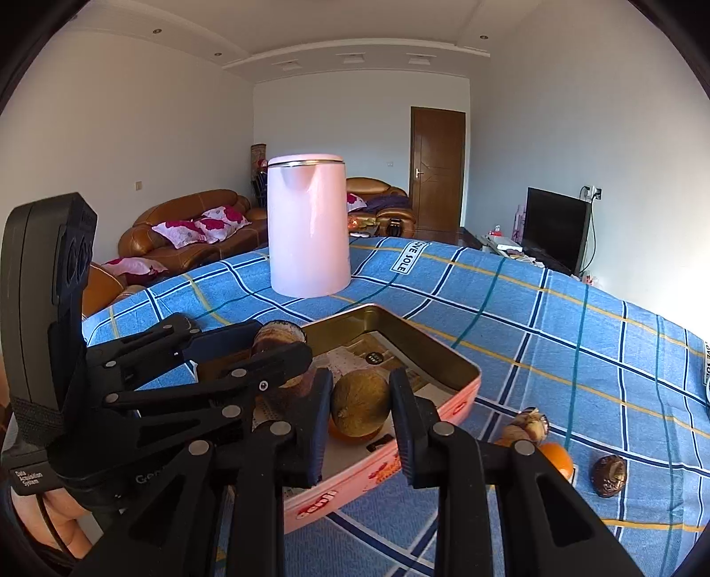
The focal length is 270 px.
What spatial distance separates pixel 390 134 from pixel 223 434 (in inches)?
175.95

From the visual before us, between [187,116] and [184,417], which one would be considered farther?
[187,116]

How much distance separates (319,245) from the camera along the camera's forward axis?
393 millimetres

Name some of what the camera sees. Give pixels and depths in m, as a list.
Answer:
- brown round fruit [360,406]: 0.102 m
- tin [462,369]: 0.218 m

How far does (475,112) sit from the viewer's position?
10.037 feet

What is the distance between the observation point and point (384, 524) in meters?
0.131

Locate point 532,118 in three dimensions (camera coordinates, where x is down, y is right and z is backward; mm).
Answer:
(-1682, 1565, -1629)

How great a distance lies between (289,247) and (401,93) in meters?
4.378

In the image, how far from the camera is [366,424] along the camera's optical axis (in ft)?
0.339

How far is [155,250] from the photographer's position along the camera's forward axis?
5.852 feet

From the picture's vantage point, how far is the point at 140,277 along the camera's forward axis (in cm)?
110.3

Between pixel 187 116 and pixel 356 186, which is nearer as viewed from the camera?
pixel 187 116

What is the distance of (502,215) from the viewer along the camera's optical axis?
263.6 centimetres

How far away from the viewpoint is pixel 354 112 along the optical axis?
11.388ft

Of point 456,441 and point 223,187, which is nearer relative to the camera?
point 456,441

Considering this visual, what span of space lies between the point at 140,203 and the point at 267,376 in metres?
3.201

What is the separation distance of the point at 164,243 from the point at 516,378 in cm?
253.7

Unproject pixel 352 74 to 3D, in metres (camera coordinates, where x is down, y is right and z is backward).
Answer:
(-3.653, -0.091, -3.152)
